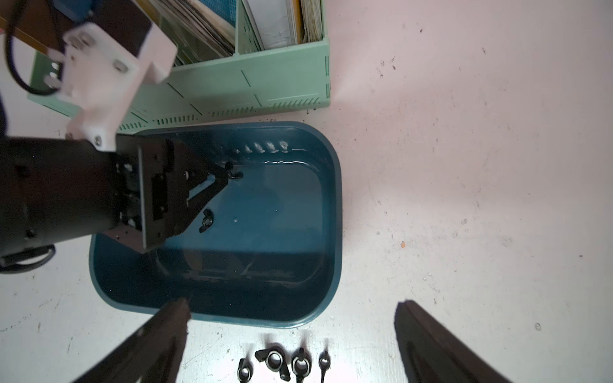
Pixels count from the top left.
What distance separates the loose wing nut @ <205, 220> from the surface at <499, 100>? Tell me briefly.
I'd say 35.9 cm.
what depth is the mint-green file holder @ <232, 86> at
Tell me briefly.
The depth is 23.2 cm.
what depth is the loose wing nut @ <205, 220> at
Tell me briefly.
Around 25.9 cm.
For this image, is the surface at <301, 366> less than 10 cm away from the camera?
no
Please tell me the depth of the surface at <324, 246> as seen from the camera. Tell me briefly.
The depth is 23.8 cm.
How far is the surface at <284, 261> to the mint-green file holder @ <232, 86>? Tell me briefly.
Looks like 18.8 cm.
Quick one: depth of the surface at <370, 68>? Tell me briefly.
The surface at <370, 68> sits about 26.8 cm away.
